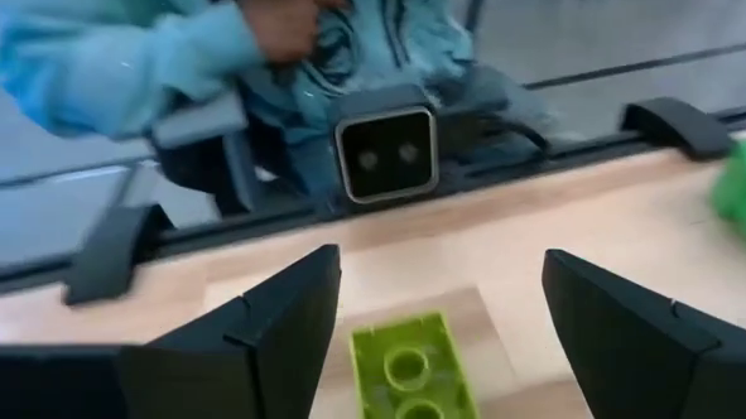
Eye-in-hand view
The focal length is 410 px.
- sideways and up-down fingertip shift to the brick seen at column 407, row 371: Left 1 cm and down 4 cm.
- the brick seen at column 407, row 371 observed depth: 13 cm.
